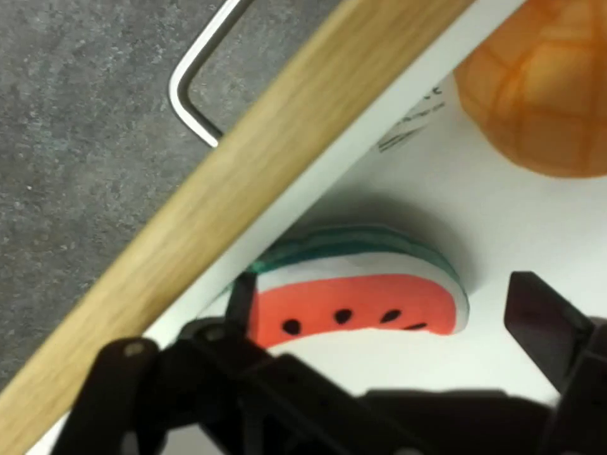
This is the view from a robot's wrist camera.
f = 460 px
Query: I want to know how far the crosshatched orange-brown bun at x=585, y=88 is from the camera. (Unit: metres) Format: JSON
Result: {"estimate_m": 0.140}
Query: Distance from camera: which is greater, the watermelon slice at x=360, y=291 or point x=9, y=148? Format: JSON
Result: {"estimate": "point x=9, y=148"}
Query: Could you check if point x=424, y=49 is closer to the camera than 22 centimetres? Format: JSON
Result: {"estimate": true}
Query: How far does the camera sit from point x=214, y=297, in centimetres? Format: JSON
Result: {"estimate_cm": 15.5}
